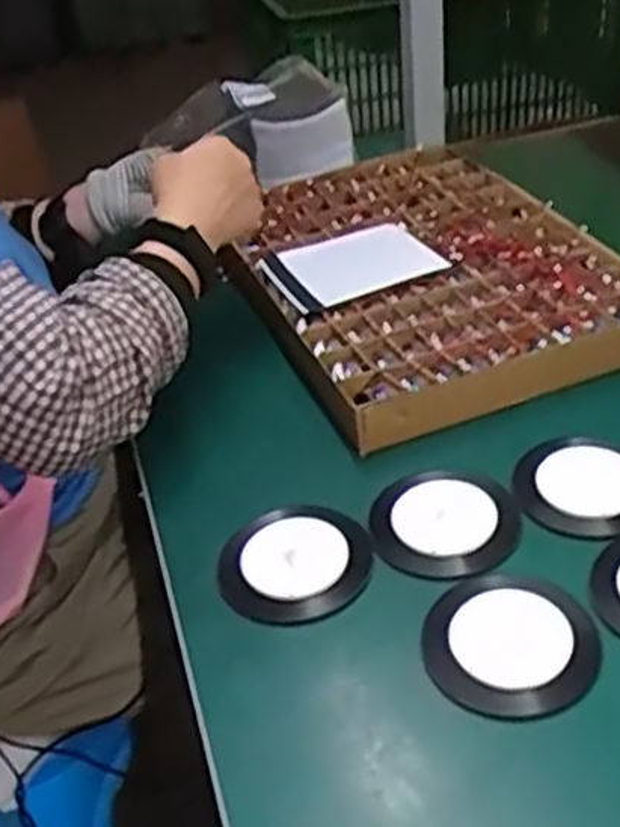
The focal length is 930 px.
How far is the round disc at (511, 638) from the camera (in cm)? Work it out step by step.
Endpoints: (421, 646), (601, 648)
Actual size ≈ 10.6 cm
Apparent size = sqrt((601 - 421)^2 + (648 - 646)^2) = 180 px
Depth = focal length * actual size / apparent size = 930 * 10.6 / 180 = 54.8 cm
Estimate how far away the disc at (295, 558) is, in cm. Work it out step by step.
Endpoints: (216, 565), (372, 565)
Actual size ≈ 10.1 cm
Apparent size = 372 - 216 = 156 px
Depth = focal length * actual size / apparent size = 930 * 10.1 / 156 = 60.2 cm
